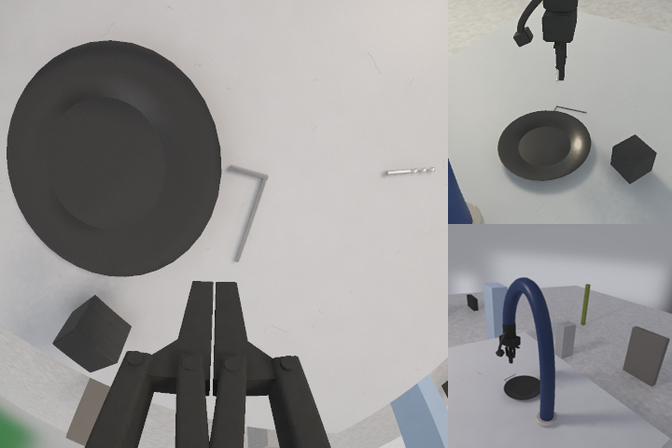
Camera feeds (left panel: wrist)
depth at the plate at (114, 159) (inches):
7
the point at (367, 106) depth from viewpoint (inches):
6
depth of the block at (93, 335) (inches):
8
camera range to the hex key at (255, 205) (inches):
8
Distance (the plate at (114, 159), the hex key at (255, 205)) (inches):
4
